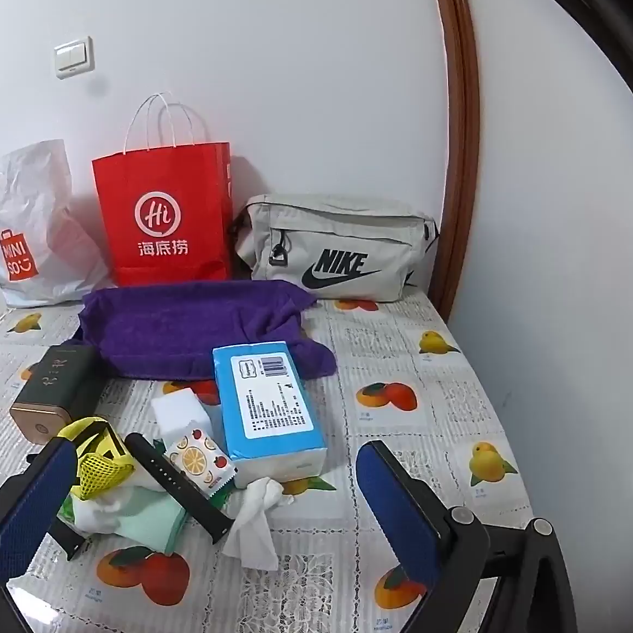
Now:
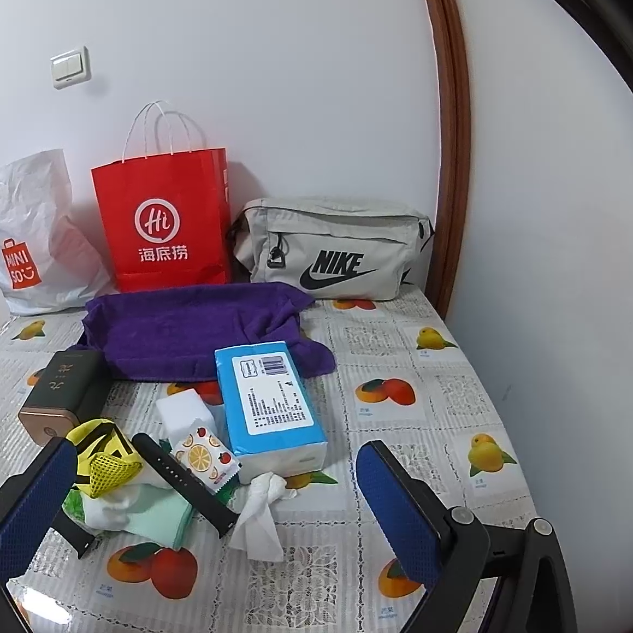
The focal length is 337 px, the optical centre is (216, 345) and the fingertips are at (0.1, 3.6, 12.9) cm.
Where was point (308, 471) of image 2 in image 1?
[306, 477]
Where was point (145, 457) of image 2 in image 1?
[138, 458]
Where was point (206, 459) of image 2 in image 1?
[200, 462]
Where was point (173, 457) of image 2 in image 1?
[167, 459]
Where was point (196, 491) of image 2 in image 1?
[190, 494]
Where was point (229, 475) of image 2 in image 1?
[224, 480]
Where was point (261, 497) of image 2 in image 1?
[257, 502]
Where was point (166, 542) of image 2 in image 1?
[157, 546]
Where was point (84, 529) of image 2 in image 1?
[75, 531]
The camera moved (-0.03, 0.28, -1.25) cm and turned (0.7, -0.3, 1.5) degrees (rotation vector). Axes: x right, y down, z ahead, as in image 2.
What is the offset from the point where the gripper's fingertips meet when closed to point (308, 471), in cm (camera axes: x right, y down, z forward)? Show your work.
Same point in image 1: (306, 477)
Lens distortion: too large to triangulate
Estimated depth ≈ 32.2 cm
Right of the camera ≈ 9.6 cm
Down from the camera ≈ 13.1 cm
From the fingertips = (right, down, depth) - fingertips = (9.6, 13.1, 32.2) - (0.1, 3.6, 12.9) = (9.5, 9.5, 19.3) cm
Between the fingers? no
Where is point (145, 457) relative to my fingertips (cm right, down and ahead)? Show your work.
Same point in image 1: (138, 458)
Lens distortion: small
Corrected for the turn = (138, 458) rotated by (-0.7, 0.3, -1.5) degrees = (143, 464)
Disparity in y = 464 - 457 = 7 px, too small to triangulate
Estimated depth ≈ 32.0 cm
Right of the camera ≈ -7.1 cm
Down from the camera ≈ 11.3 cm
From the fingertips = (right, down, depth) - fingertips = (-7.1, 11.3, 32.0) - (0.1, 3.6, 12.9) = (-7.2, 7.7, 19.1) cm
Between the fingers? no
